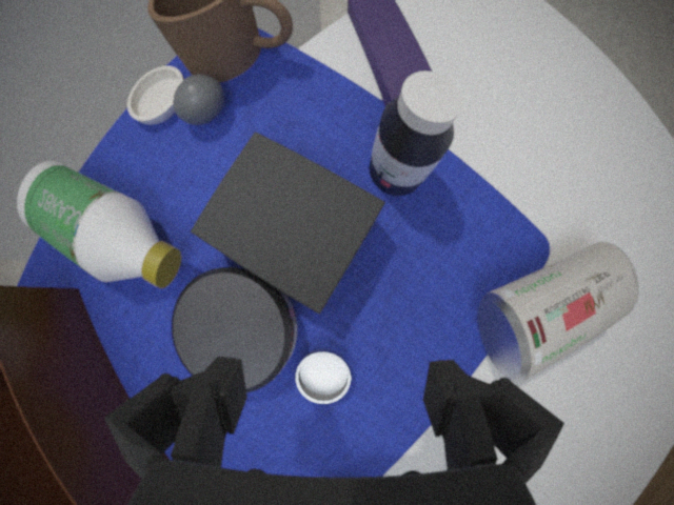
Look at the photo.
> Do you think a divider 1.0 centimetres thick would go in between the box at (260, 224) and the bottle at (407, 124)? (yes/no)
Yes
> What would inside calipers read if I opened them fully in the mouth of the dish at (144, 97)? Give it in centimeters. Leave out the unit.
5.2
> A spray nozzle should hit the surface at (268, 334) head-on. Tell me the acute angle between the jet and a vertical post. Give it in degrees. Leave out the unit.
0
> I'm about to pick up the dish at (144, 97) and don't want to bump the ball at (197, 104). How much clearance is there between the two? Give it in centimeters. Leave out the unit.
0.6
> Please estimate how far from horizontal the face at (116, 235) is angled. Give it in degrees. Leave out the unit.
35
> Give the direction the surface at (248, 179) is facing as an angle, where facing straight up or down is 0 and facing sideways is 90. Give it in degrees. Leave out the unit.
0
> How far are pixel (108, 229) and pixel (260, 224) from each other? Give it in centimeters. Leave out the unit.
10.5
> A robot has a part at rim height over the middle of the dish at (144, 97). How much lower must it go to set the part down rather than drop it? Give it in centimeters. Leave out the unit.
1.2
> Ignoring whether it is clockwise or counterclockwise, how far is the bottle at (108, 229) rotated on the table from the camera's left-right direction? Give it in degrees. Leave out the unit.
23
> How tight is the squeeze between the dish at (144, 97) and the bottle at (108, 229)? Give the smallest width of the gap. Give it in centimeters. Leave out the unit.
6.5
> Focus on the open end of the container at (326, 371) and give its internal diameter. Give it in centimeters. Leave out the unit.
3.4
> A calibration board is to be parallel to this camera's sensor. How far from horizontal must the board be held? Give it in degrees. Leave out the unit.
6
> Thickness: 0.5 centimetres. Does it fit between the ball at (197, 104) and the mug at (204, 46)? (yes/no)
Yes
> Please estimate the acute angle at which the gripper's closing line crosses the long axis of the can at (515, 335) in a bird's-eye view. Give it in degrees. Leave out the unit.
19
